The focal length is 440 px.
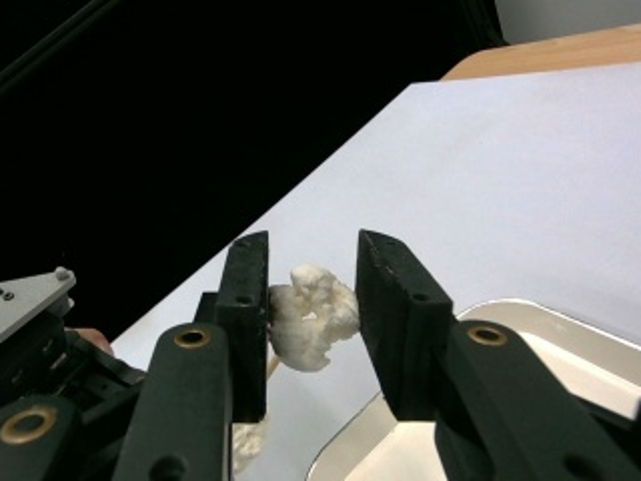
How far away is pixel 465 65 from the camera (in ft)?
1.817

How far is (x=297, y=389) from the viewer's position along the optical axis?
28.1 centimetres

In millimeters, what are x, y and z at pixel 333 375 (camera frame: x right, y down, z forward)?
(8, 85, 274)

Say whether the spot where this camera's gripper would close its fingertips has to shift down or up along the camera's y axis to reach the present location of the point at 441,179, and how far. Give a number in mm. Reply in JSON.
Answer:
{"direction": "up", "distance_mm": 58}

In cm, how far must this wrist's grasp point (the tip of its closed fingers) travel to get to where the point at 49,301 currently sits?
13.1

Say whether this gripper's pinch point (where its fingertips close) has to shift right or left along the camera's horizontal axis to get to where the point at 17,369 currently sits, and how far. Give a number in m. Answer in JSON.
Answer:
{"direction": "left", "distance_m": 0.124}

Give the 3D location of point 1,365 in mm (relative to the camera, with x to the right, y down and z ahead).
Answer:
(-129, 51, 163)

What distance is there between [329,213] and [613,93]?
0.244m

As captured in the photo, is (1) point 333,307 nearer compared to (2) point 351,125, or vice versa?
(1) point 333,307

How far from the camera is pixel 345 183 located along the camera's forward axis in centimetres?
47.6

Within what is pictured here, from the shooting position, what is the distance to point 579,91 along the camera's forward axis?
1.199 ft

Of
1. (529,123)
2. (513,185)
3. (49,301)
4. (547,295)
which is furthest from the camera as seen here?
(529,123)

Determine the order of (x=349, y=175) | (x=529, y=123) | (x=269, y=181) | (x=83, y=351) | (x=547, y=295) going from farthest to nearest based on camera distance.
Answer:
1. (x=269, y=181)
2. (x=349, y=175)
3. (x=529, y=123)
4. (x=547, y=295)
5. (x=83, y=351)

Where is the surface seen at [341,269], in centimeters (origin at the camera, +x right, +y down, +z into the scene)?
(1.6, 2.4, 35.7)

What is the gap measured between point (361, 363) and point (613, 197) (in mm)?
174

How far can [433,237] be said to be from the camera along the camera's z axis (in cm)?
32.5

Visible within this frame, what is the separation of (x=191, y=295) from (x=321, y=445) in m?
0.261

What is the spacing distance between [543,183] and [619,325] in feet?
0.413

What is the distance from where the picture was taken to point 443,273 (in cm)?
29.1

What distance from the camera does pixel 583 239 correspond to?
9.98 inches

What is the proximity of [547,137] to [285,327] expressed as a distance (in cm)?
32.4

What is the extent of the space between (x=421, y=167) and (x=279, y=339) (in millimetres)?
352

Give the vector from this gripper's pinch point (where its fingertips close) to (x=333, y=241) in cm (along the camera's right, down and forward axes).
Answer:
(1.3, -0.5, 28.4)

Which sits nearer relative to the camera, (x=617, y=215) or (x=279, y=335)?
(x=279, y=335)

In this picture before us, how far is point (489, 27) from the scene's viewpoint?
3.626 feet

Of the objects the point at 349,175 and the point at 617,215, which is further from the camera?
the point at 349,175

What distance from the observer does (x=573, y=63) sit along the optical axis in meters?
0.410
